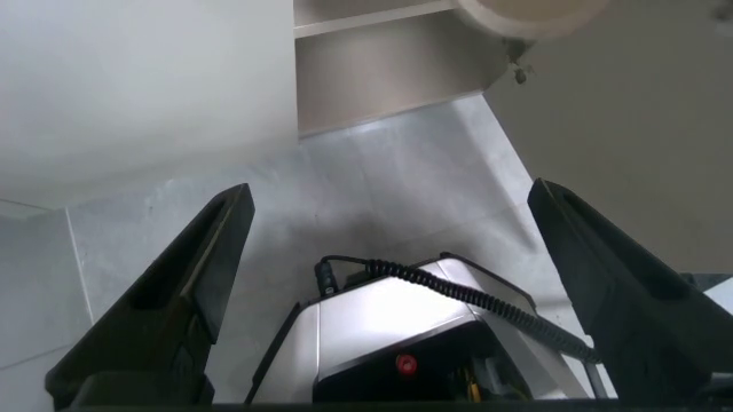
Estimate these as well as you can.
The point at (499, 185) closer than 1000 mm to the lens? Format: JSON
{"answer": true}
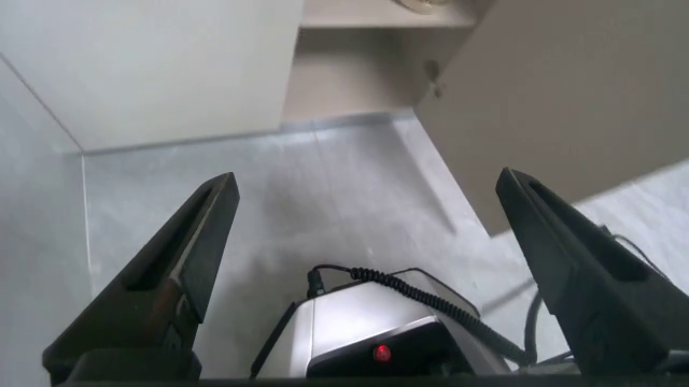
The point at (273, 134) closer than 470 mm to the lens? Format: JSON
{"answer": false}
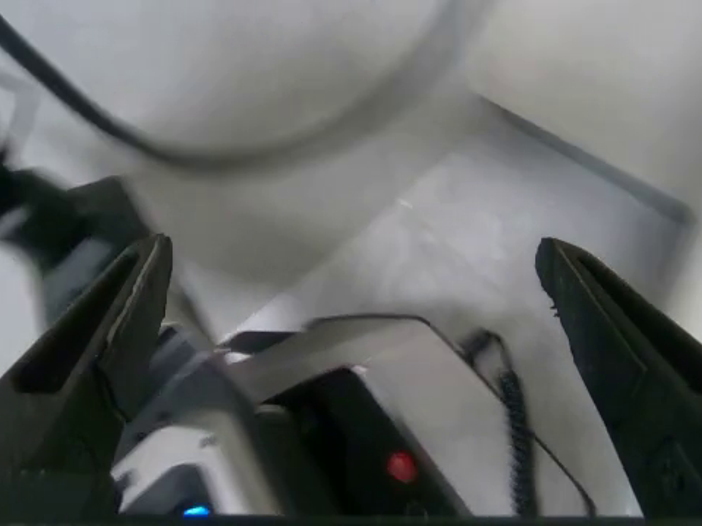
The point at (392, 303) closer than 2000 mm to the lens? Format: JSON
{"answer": true}
